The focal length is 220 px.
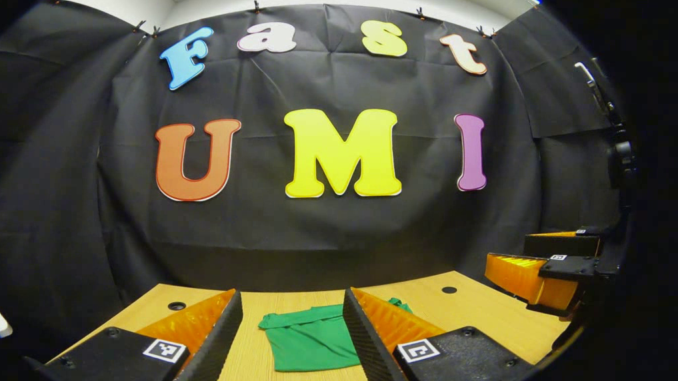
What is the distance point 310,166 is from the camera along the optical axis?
57.5 cm

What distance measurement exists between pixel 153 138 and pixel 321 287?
0.775m

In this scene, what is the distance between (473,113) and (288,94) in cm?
67.9

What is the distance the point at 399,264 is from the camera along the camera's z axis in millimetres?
643

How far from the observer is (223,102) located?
1.748ft

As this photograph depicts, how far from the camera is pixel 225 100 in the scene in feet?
1.750

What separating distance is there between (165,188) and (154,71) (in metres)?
0.546

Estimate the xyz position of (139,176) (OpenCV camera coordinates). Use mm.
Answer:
(-619, -59, 453)

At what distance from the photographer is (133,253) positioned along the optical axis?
1.483ft

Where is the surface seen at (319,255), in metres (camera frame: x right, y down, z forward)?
(-0.052, 0.214, 0.590)

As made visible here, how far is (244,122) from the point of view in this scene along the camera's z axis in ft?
1.799

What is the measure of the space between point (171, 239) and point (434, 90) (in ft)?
3.566

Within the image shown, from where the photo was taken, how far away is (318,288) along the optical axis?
59.1 centimetres

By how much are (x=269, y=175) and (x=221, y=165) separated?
0.144 m

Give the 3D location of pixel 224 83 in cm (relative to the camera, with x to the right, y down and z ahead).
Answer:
(-34.8, -39.7, 53.0)

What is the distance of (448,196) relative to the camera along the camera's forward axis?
667mm

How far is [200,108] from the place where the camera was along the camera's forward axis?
515mm

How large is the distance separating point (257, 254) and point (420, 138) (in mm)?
655

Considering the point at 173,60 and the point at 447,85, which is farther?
the point at 447,85
